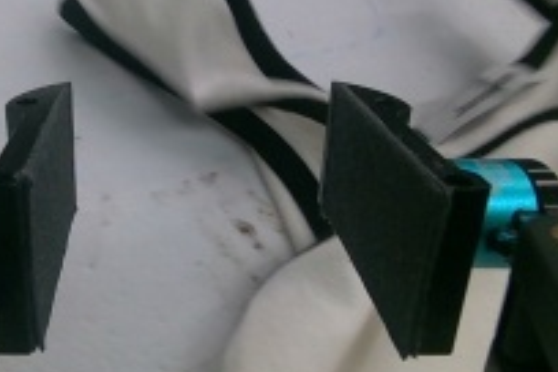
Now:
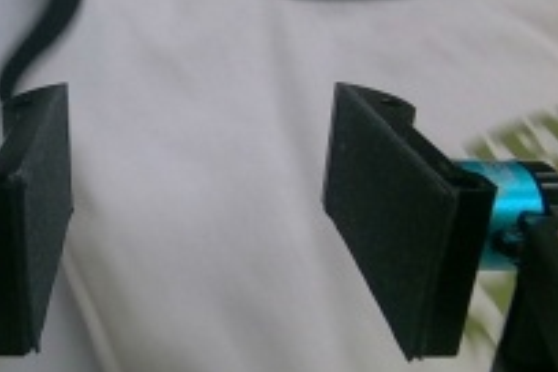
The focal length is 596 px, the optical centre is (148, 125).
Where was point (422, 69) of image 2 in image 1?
hidden
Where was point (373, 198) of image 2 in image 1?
on the gripper
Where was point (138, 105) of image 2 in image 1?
out of view
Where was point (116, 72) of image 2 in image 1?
[102, 371]
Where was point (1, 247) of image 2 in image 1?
on the gripper
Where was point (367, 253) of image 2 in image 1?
on the gripper
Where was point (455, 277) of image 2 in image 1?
on the gripper
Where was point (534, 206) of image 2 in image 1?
on the gripper
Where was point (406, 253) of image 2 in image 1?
on the gripper
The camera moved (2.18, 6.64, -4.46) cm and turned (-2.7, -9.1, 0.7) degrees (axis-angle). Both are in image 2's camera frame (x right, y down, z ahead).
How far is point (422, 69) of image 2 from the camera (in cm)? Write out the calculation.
Match in image 1: hidden, so can't triangulate
Estimated depth ≈ 21.7 cm
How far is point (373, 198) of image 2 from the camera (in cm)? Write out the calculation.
Match in image 1: it moves with the camera, so can't triangulate
Estimated depth ≈ 9.3 cm
